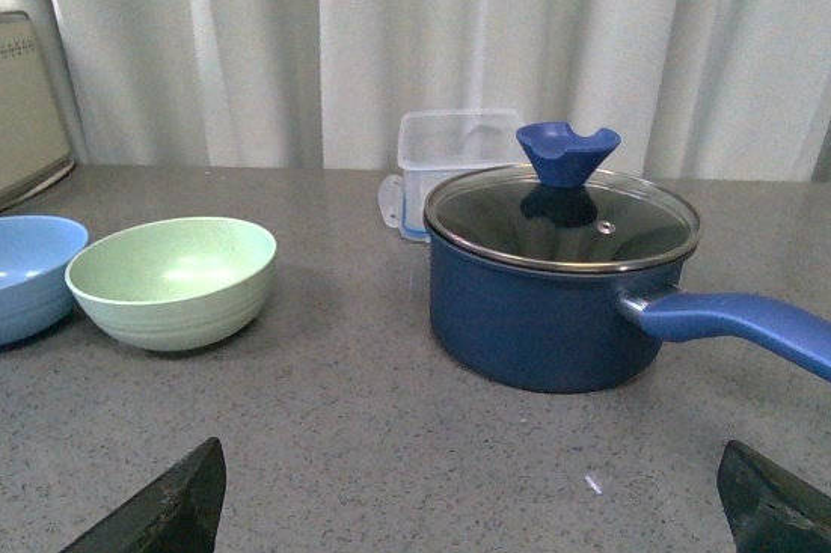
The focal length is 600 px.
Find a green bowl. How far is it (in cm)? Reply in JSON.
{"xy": [174, 284], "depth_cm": 45.7}
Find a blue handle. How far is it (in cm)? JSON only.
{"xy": [827, 350], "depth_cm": 23.5}
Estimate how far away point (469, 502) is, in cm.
29.0
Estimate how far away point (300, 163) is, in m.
0.78
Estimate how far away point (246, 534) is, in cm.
27.5
